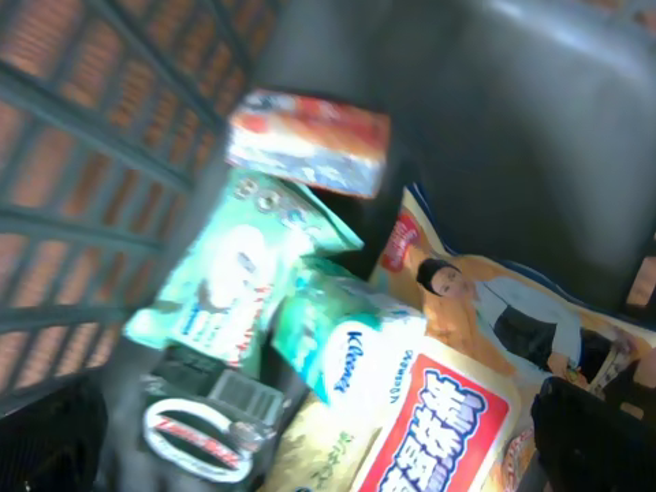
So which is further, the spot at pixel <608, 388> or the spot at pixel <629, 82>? spot at pixel <629, 82>
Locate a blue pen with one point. Blue pen not visible
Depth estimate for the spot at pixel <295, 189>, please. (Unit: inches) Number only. 8.8
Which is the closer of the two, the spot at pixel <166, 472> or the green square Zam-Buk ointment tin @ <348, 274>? Not in this picture
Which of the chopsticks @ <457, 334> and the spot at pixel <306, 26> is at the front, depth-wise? Can't see any chopsticks
